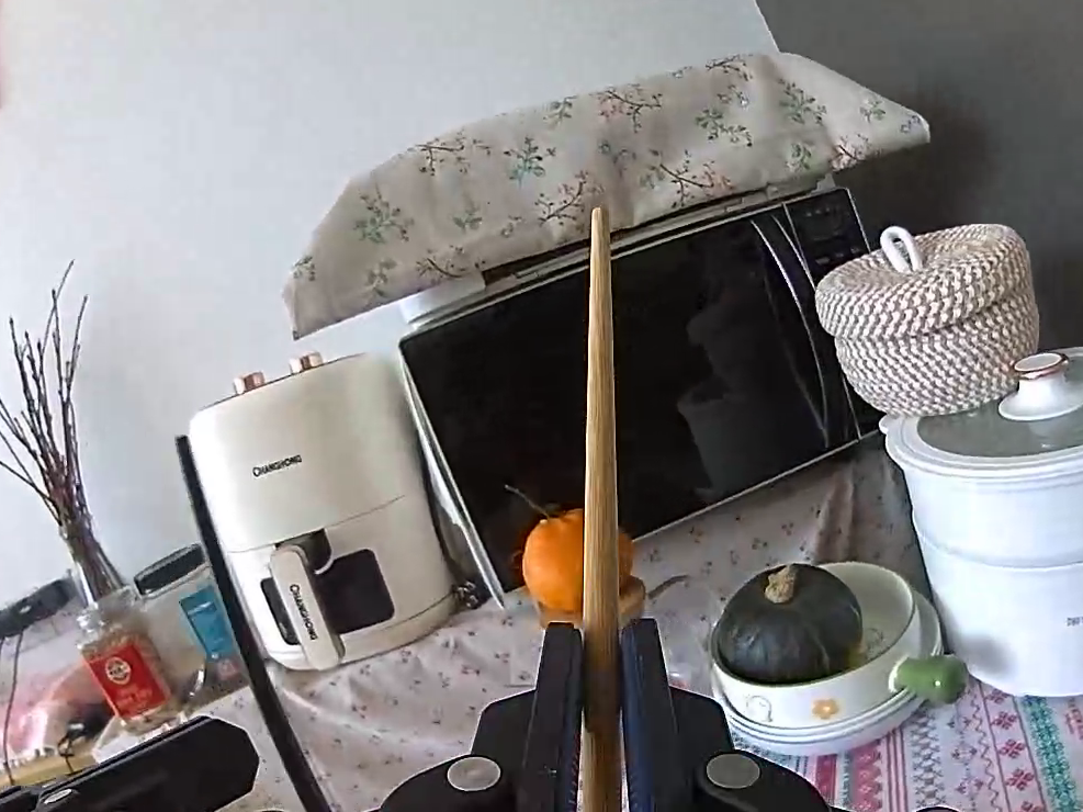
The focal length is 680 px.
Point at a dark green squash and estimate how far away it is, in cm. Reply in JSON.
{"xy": [792, 626], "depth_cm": 41.2}
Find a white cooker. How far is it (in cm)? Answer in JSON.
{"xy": [1048, 496], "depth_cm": 30.3}
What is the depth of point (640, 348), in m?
0.571
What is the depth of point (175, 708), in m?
0.589
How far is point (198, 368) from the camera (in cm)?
77.7
